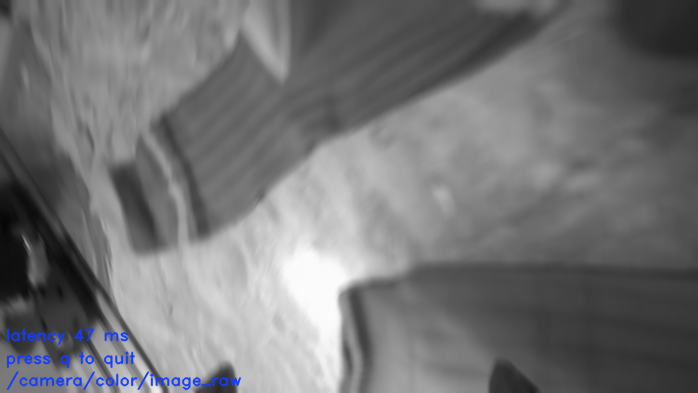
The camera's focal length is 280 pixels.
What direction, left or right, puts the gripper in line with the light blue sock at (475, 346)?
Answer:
right
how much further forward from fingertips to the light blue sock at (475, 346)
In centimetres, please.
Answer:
3.9 centimetres
